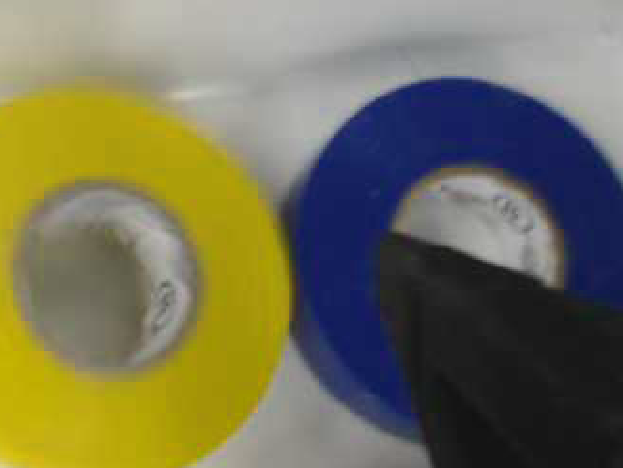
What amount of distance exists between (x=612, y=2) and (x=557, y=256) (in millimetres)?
69

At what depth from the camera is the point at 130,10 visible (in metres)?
0.241

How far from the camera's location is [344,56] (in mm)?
271

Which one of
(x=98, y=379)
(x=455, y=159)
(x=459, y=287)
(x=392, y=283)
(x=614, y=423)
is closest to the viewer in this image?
(x=614, y=423)

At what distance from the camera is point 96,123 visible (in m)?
0.228

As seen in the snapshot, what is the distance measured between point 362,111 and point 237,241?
3.5 cm

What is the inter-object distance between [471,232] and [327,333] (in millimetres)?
37

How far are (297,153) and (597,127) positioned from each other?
7.1 cm

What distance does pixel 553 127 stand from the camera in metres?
0.254

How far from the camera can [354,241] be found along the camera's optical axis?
23.8cm

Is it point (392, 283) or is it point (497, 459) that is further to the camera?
point (392, 283)

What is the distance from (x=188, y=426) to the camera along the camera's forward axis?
0.220 m

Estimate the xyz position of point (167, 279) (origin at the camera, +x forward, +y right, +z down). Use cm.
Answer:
(24.3, -2.8, 0.9)

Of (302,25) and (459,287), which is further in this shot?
(302,25)

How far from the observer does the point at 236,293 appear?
22.9 centimetres

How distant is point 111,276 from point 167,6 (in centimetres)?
5.4

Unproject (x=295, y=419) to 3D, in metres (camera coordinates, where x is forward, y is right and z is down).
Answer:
(0.255, -0.003, 0.038)

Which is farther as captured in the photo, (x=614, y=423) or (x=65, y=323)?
(x=65, y=323)

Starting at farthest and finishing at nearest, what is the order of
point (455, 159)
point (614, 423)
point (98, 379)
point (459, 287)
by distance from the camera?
point (455, 159) → point (98, 379) → point (459, 287) → point (614, 423)

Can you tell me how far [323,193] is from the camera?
0.236m

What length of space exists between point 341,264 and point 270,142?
4.2 centimetres

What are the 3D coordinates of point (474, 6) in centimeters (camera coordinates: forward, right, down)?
(27.2, 3.5, -4.9)

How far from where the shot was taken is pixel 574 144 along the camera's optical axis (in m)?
0.254
